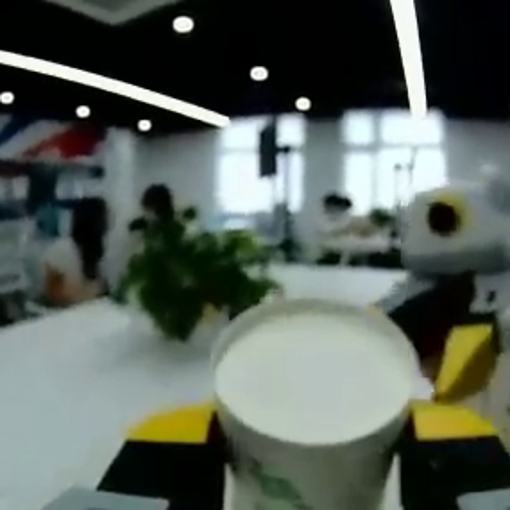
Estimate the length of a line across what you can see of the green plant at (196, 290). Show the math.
True size ≈ 26.3 cm
Edges: (177, 338), (219, 234)
Size in the image = √((219 − 177)² + (338 − 234)²) = 112 px
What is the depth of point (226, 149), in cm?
608.4
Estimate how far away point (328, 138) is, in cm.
560.8
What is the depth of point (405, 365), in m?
0.089
